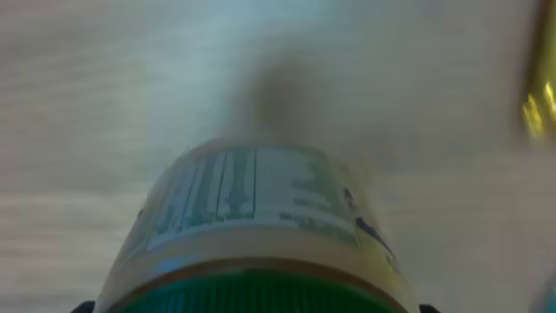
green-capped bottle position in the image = <246, 203>
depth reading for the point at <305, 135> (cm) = 26.6
